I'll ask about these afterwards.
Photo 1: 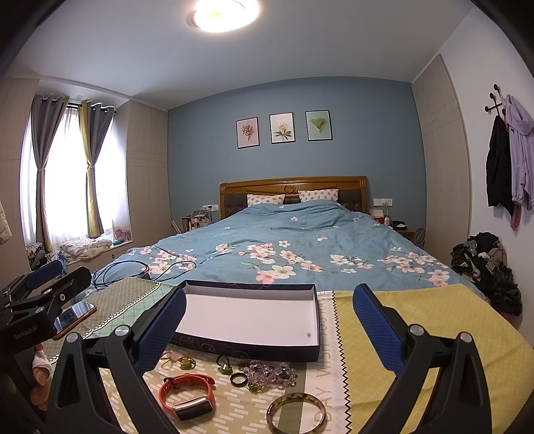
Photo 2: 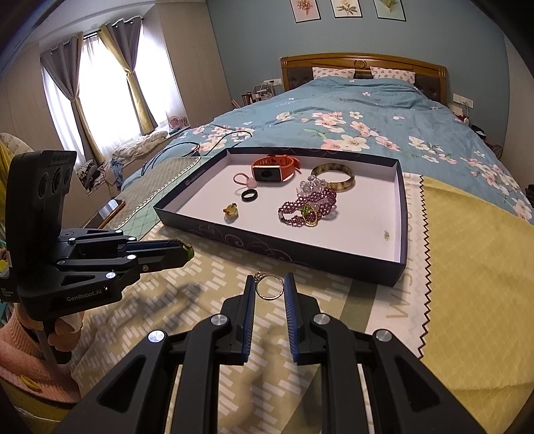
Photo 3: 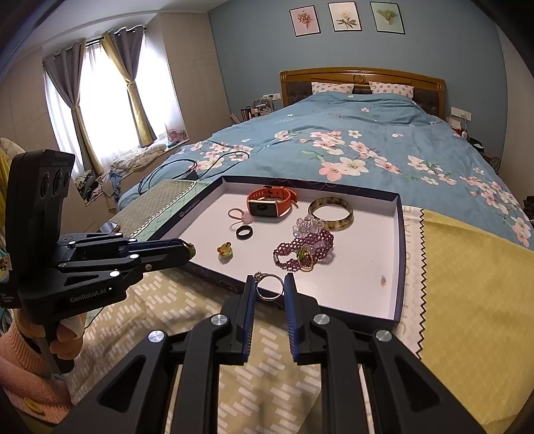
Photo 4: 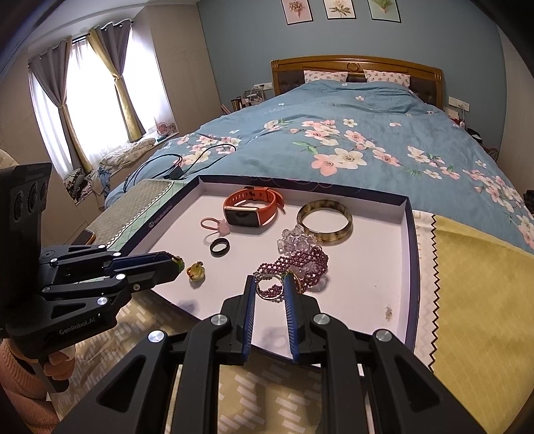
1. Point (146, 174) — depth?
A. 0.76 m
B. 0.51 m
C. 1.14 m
A.
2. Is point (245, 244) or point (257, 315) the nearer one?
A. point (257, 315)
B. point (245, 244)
A.
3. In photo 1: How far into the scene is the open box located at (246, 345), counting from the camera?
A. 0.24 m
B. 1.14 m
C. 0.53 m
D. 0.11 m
A.
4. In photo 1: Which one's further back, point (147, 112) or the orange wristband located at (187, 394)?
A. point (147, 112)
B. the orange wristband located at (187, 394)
A.
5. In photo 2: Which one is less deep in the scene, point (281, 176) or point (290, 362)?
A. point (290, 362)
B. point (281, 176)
A.
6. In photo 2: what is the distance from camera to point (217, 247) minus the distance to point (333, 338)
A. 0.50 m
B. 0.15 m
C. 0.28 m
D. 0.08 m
B.
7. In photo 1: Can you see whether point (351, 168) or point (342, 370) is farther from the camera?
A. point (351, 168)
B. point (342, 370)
A.
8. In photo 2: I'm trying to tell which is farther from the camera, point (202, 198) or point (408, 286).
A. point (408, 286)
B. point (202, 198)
B.
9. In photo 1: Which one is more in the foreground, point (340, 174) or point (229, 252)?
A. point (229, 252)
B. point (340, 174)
A.
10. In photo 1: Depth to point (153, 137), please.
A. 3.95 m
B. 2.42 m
B.
